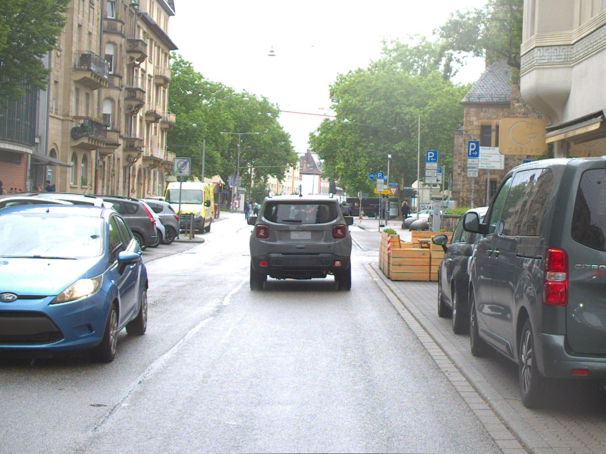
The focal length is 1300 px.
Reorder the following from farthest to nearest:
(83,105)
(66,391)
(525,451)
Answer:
(83,105)
(66,391)
(525,451)

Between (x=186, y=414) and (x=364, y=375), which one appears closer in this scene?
(x=186, y=414)

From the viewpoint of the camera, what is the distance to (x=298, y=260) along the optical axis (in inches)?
858

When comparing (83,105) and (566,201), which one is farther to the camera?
(83,105)

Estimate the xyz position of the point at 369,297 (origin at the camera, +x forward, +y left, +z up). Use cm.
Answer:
(2113, -108, -114)

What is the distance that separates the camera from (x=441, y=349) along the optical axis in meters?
13.6

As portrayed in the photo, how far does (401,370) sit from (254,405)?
2.44 m

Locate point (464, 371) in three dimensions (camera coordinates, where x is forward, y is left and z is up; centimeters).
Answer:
(1197, -150, -133)

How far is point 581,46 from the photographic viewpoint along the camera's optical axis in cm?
2886

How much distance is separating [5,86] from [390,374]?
2804cm

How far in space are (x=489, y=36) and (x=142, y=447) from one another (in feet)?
128

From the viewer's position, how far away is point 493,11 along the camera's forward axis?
4600 cm

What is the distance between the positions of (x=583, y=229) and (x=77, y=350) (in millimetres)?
4868

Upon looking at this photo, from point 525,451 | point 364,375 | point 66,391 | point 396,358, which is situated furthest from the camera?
point 396,358

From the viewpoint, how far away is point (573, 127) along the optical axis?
1175 inches

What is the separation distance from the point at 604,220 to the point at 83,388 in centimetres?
438

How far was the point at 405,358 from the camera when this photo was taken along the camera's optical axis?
1277 centimetres

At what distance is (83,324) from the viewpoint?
11.6 meters

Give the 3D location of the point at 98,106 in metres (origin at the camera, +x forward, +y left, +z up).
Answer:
(78.31, 12.32, 7.21)

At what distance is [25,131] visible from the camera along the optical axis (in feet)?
187

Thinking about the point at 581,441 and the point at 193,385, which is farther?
the point at 193,385

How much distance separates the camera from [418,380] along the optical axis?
439 inches

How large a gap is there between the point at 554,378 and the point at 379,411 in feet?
4.46
